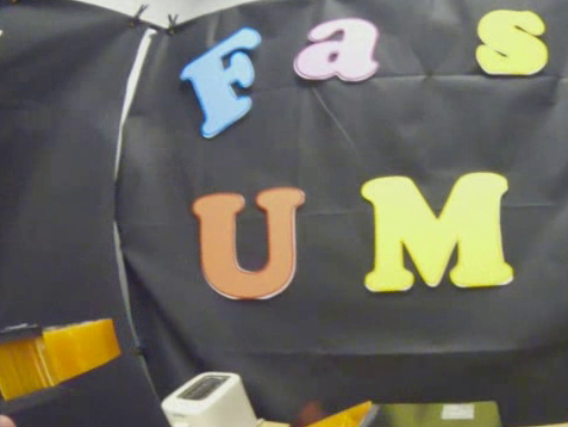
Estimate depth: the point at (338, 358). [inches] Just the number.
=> 34.4
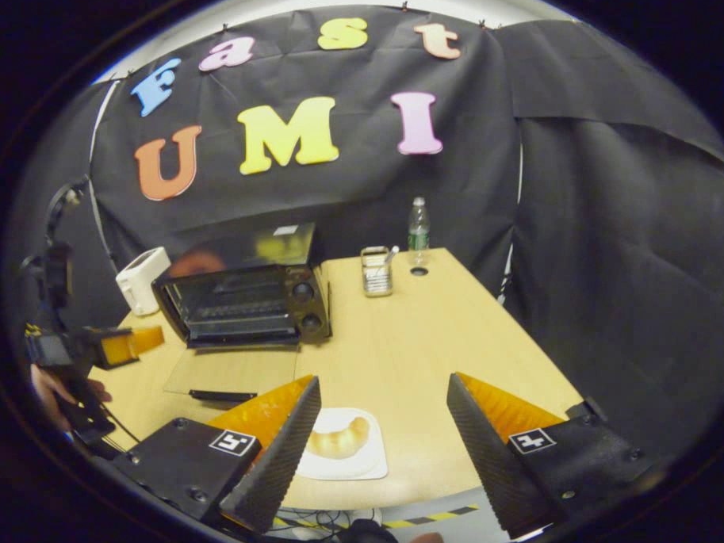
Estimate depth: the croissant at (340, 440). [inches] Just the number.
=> 10.9
